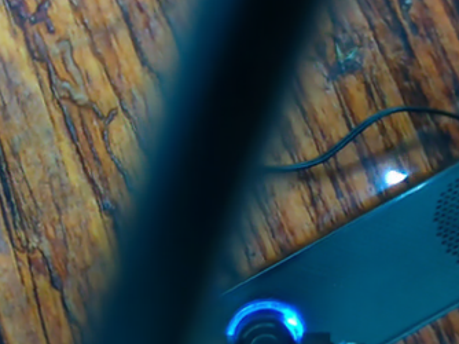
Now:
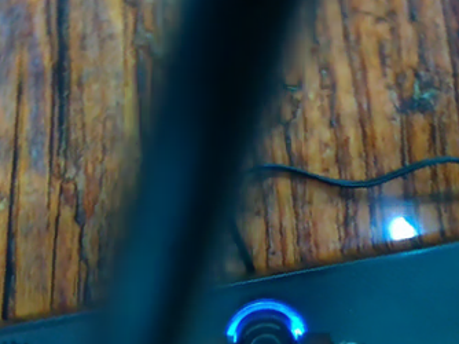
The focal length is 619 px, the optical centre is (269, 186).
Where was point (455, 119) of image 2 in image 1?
[385, 69]
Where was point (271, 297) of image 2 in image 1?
[261, 297]
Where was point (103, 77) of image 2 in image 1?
[35, 139]
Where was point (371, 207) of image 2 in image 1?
[333, 179]
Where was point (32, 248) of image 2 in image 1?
[20, 326]
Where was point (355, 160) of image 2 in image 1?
[303, 139]
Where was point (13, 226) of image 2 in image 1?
out of view
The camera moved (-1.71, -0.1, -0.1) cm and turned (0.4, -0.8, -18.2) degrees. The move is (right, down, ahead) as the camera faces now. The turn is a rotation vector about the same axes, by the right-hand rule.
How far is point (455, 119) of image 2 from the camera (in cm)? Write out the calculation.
In image 1: (385, 69)
Lens distortion: small
Without the rotation = (385, 69) rotated by (-0.4, 0.8, 18.2) degrees = (424, 117)
Parallax in x = 424 − 455 = -31 px
Pixels from centre = 424 − 269 = 155 px
Depth = (focal length × move right − pixels from centre × move ahead) / parallax = (619 × (-1.71) − 155 × (-0.1)) / (-31) = (-1058.49 − (-15.5)) / (-31) = -1042.99 / (-31) = 33.6 cm
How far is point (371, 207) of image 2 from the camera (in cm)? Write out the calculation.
In image 1: (333, 179)
Lens distortion: small
Without the rotation = (333, 179) rotated by (-0.4, 0.8, 18.2) degrees = (340, 205)
Parallax in x = 340 − 371 = -31 px
Pixels from centre = 340 − 269 = 71 px
Depth = (focal length × move right − pixels from centre × move ahead) / parallax = (619 × (-1.71) − 71 × (-0.1)) / (-31) = (-1058.49 − (-7.1)) / (-31) = -1051.39 / (-31) = 33.9 cm
